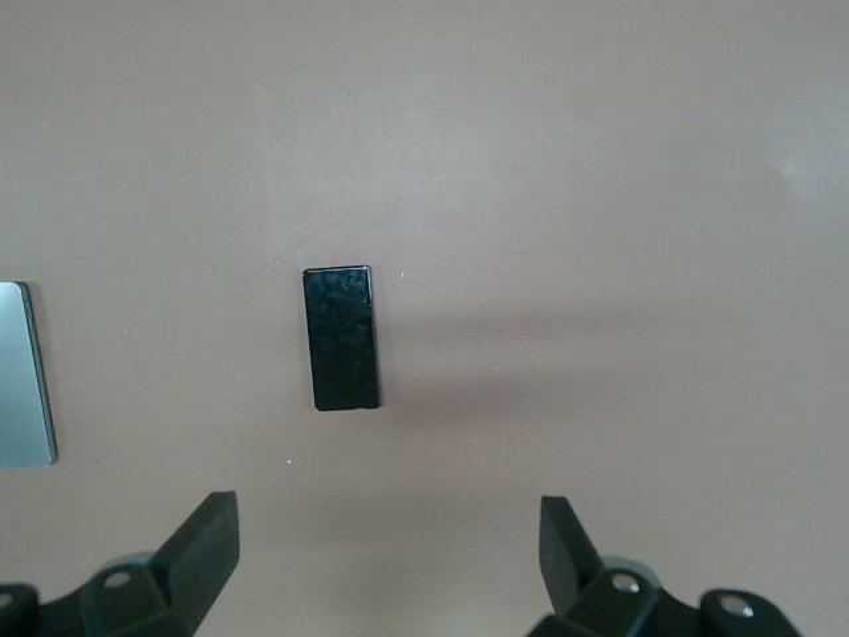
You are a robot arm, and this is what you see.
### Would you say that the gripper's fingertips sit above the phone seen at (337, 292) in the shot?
no

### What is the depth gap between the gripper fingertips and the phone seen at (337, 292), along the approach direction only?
389 millimetres

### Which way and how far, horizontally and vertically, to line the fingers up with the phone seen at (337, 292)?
81 millimetres left, 45 millimetres up

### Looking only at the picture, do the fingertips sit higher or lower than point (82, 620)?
higher

